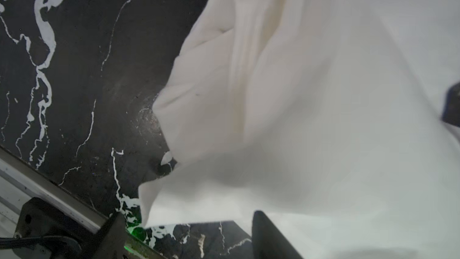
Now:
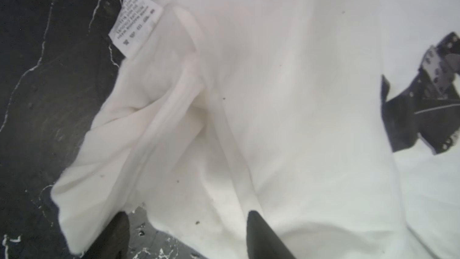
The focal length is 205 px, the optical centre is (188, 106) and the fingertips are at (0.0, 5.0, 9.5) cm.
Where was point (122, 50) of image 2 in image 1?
out of view
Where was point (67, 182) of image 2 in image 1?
[164, 100]
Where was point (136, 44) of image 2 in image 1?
out of view
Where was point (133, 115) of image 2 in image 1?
[220, 37]
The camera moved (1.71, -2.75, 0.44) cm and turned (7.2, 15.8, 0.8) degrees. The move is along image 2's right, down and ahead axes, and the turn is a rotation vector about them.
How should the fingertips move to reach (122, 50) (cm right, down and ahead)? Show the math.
In image 1: out of view, so can't triangulate
Depth by eye ~ 11.4 cm
Right of the camera ~ -3.7 cm
Down from the camera ~ -2.9 cm
From the fingertips = (right, down, depth) - fingertips = (-3.7, -2.9, 11.4) - (0.0, 5.0, 9.5) = (-3.7, -7.9, 1.9) cm
Between the fingers? no
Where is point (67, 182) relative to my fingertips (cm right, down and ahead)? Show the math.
In image 1: (164, 100)
Lens distortion: small, but non-square pixels can throw off triangulation
Depth by eye ~ 12.4 cm
Right of the camera ~ -7.4 cm
Down from the camera ~ 4.3 cm
From the fingertips = (right, down, depth) - fingertips = (-7.4, 4.3, 12.4) - (0.0, 5.0, 9.5) = (-7.4, -0.7, 2.9) cm
Between the fingers? no
